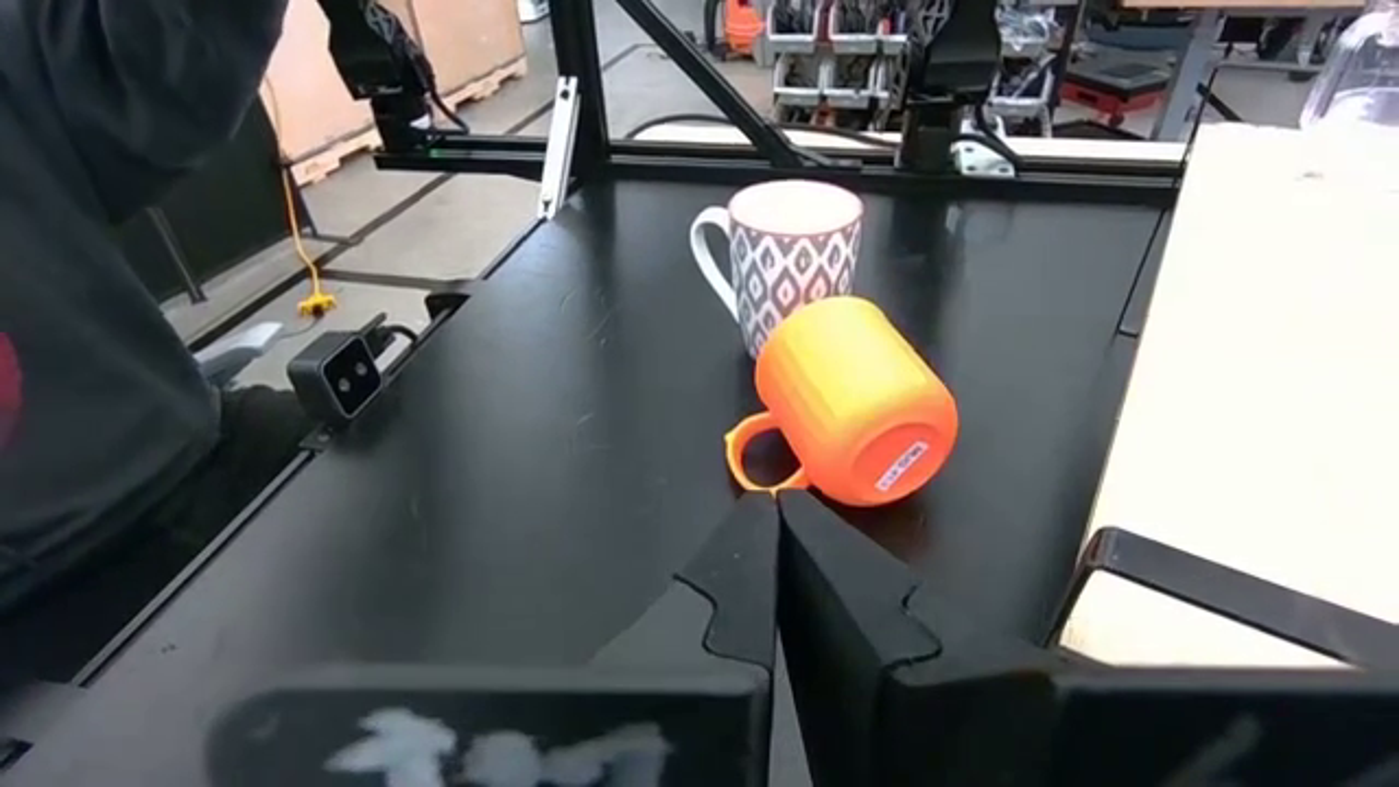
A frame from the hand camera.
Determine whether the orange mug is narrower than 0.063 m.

No.

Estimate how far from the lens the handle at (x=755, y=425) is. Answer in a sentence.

The handle at (x=755, y=425) has a depth from the camera of 0.408 m.

